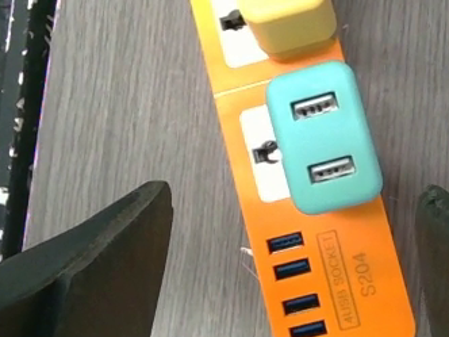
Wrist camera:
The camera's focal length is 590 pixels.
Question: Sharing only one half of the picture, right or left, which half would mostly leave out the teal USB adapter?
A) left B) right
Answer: A

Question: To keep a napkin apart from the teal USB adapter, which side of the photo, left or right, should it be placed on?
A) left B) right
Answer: A

